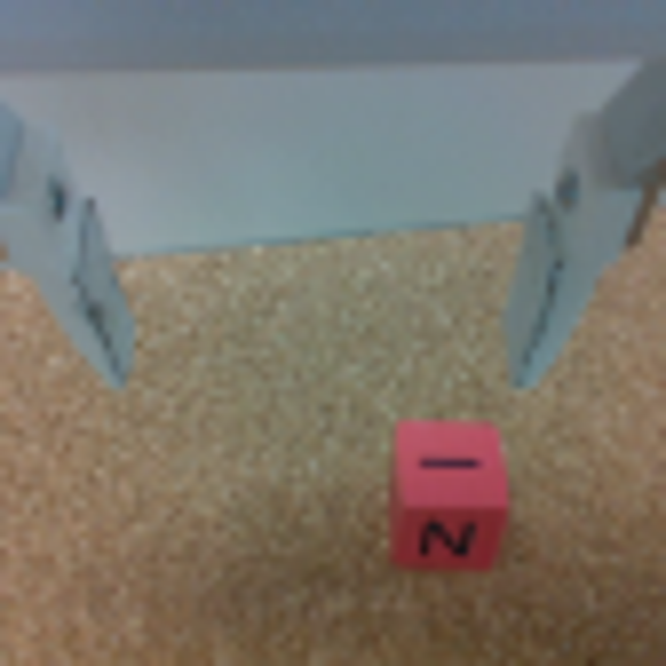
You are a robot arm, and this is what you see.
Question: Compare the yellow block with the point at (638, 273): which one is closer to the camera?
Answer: I'd need a view that shows the yellow block, and this one doesn't.

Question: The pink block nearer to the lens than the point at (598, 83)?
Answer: yes

